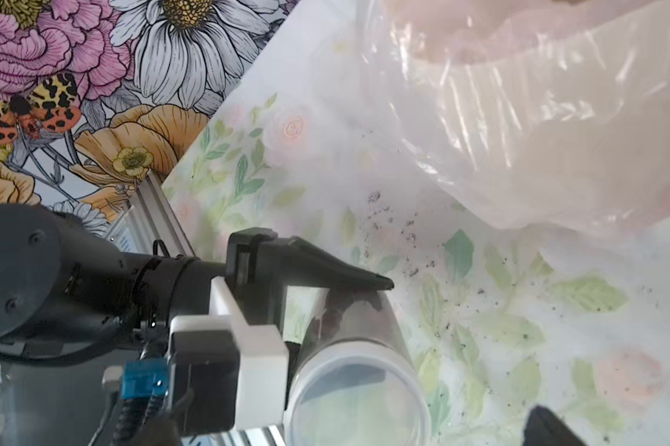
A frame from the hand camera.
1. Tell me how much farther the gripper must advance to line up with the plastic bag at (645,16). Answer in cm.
8.0 cm
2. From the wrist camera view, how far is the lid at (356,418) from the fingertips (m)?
0.068 m
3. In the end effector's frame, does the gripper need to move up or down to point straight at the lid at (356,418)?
down
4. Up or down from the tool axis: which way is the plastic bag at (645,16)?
up
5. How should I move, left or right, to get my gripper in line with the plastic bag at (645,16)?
right
